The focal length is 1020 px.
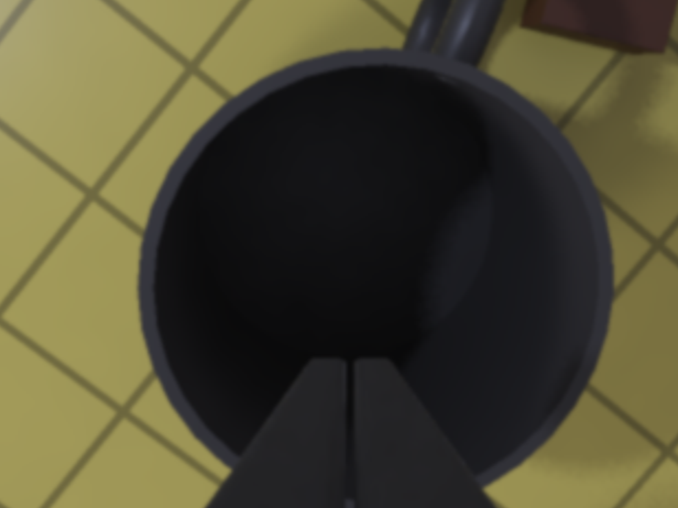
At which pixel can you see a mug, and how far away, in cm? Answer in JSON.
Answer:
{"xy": [384, 236], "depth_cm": 29.5}

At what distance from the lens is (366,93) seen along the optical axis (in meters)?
0.288

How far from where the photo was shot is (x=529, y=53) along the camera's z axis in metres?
0.292

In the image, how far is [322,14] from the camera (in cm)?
28.7

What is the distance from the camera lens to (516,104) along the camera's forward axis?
0.188 m

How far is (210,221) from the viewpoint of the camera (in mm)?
292

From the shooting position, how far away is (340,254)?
29.6cm

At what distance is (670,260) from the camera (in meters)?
0.305
